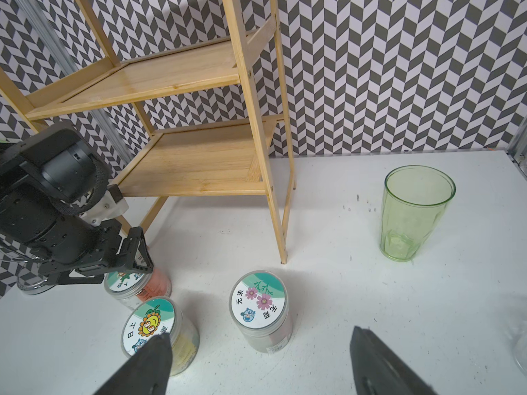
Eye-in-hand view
the strawberry-lid container at (133, 285) z distance from camera:
373 millimetres
lateral gap to the strawberry-lid container at (133, 285):
left: 190 millimetres
